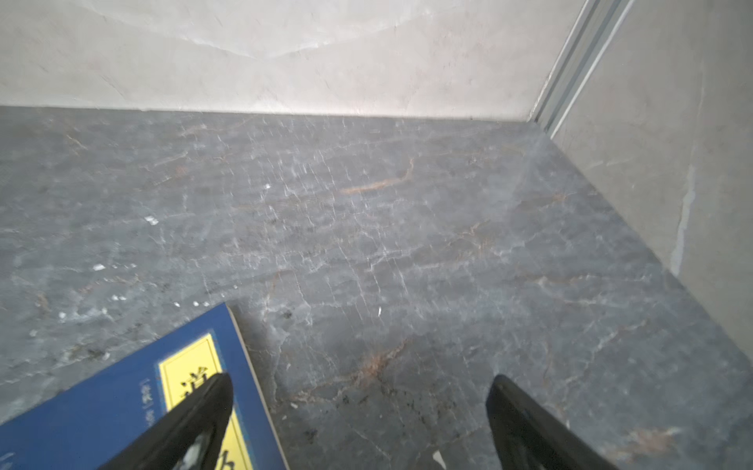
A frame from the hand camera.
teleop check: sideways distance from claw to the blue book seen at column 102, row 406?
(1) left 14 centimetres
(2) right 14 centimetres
1
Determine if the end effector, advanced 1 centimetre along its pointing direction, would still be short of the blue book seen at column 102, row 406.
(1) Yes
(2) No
1
